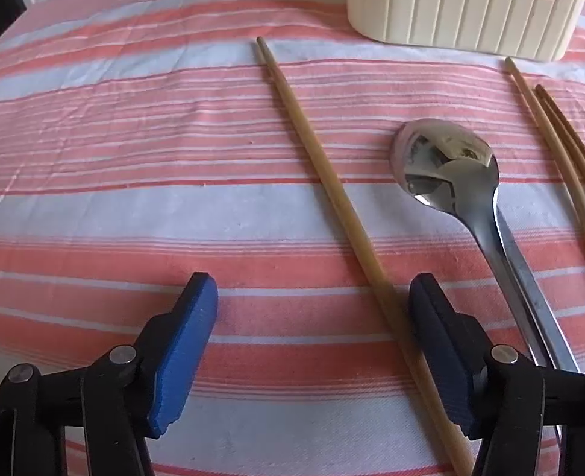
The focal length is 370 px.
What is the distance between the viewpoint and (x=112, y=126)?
0.170 m

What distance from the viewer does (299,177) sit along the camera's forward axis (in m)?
0.147

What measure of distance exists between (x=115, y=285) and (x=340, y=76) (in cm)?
14.5

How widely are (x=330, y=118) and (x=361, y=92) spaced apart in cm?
2.5

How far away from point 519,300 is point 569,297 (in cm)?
2.9

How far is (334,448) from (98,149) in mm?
163

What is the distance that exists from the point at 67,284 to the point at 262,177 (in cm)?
9.2

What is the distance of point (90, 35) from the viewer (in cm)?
22.3

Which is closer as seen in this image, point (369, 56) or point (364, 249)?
point (364, 249)

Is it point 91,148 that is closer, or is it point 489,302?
point 489,302

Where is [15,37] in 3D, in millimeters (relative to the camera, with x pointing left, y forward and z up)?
(277, 249, 181)

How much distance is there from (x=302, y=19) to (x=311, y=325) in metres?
0.191

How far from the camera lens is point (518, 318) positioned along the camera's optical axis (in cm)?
10.7

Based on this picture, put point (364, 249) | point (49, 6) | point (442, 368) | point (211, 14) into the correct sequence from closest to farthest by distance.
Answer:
point (442, 368) → point (364, 249) → point (211, 14) → point (49, 6)

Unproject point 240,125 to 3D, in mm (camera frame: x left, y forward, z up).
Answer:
(24, 164, 51)

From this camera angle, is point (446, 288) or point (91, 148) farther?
point (91, 148)

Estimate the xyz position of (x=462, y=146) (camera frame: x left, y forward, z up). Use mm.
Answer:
(-68, 134, 35)

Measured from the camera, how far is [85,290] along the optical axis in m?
0.127

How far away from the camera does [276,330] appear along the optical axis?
118 millimetres

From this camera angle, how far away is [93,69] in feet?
0.654

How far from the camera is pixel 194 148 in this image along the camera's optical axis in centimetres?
15.9

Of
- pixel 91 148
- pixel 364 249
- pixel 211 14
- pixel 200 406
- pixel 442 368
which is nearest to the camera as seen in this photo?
pixel 442 368

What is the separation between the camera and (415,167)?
0.140m
